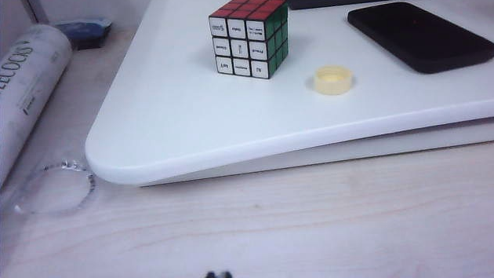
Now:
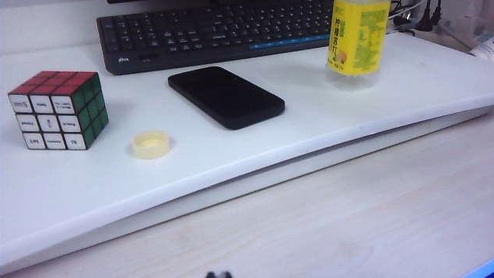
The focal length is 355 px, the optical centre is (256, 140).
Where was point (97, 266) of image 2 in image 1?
[270, 190]
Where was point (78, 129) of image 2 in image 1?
[264, 57]
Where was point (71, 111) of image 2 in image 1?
[262, 37]
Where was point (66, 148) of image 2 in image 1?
[250, 75]
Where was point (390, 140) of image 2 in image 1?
out of view
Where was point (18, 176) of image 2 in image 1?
[210, 95]
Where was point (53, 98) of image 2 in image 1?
[248, 23]
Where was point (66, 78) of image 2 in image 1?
[258, 4]
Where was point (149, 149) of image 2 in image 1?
[331, 84]
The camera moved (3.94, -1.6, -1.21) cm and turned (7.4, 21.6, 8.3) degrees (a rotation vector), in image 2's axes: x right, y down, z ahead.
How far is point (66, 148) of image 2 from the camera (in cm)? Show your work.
Match in image 1: (250, 75)
Lens distortion: small
Without the rotation = (250, 75) rotated by (-7.4, -21.6, -8.3) degrees = (103, 130)
Disparity in x = 103 - 66 = 37 px
Pixels from centre = 103 - 256 = -153 px
Depth = (focal length * move right - pixels from centre * move ahead) / disparity = (355 * 3.94 - (-153) * (-1.21)) / 37 = (1398.7 - 185.13) / 37 = 1213.57 / 37 = 32.8 cm
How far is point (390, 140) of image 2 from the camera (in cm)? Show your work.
Match in image 1: out of view, so can't triangulate
Depth: about 43.1 cm
